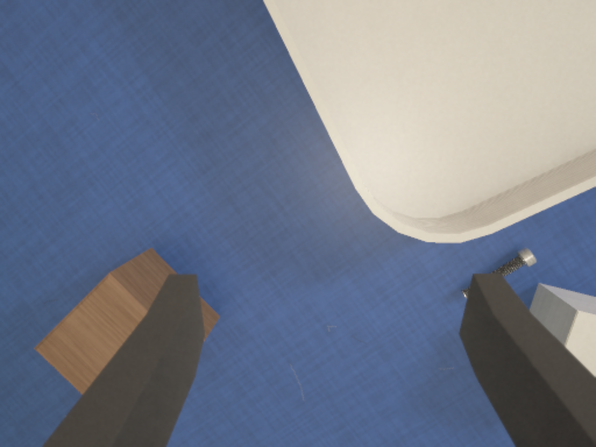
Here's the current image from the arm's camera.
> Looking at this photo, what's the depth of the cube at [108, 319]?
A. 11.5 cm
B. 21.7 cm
B.
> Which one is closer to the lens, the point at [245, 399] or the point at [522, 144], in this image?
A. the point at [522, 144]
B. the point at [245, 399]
A.
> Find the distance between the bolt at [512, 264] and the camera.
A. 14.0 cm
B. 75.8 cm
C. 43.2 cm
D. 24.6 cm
D.
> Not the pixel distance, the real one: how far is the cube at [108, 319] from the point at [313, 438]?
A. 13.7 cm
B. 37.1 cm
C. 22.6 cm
A.
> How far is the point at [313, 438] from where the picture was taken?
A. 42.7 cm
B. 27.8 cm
B.
